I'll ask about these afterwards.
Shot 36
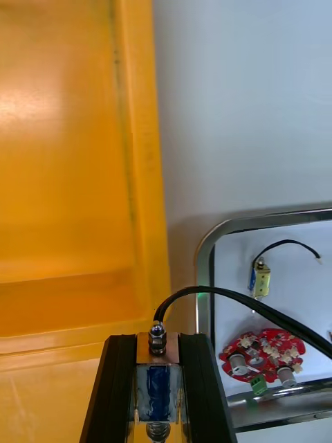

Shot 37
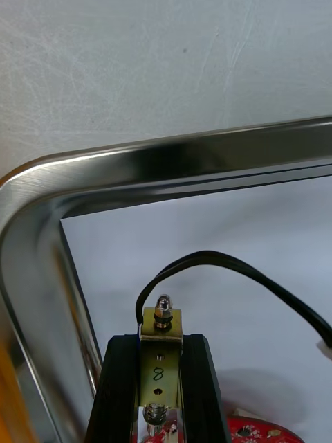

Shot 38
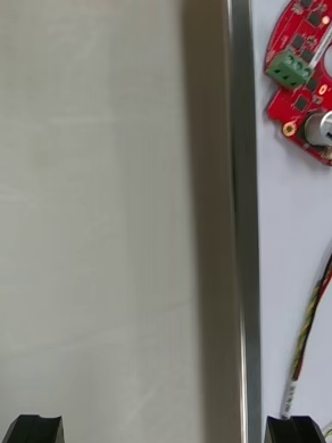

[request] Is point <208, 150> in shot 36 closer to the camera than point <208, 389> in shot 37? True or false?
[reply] False.
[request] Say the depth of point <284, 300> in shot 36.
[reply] About 0.285 metres.
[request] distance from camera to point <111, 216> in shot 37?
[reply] About 0.109 metres.
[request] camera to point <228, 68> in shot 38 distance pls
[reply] About 0.171 metres.
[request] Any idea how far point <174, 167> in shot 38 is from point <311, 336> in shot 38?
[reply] About 0.137 metres.
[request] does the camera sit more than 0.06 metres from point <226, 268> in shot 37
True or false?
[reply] True.
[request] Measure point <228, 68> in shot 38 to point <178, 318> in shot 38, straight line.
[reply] About 0.121 metres.
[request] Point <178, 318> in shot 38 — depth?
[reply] About 0.225 metres.
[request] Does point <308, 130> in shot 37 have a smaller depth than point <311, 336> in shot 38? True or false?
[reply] True.
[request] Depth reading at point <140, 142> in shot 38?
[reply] About 0.195 metres.
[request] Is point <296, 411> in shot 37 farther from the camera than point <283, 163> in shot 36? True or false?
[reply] False.
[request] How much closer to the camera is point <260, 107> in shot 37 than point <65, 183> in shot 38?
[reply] 0.085 metres.
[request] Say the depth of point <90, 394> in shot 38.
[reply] About 0.215 metres.
